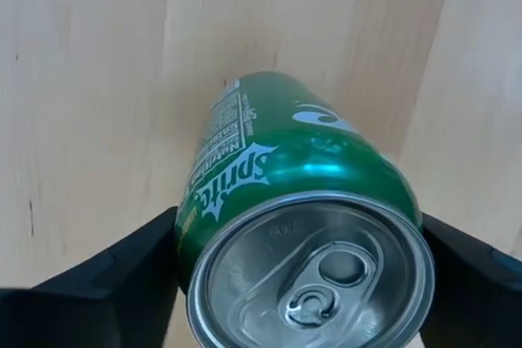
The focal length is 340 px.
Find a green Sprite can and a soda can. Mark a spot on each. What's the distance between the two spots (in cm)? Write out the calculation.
Green Sprite can: at (296, 189), depth ~ 6.7 cm
Soda can: at (182, 245), depth ~ 7.8 cm
Offset in the image plane ~ 2.8 cm
Depth offset = 7.8 - 6.7 = 1.1 cm
Straight-line distance = sqrt(offset in the image plane**2 + depth offset**2) = sqrt(2.8**2 + 1.1**2) = 3.0 cm
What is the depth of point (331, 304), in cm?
7.6
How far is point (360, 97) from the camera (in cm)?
18.8
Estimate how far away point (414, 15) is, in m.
0.177
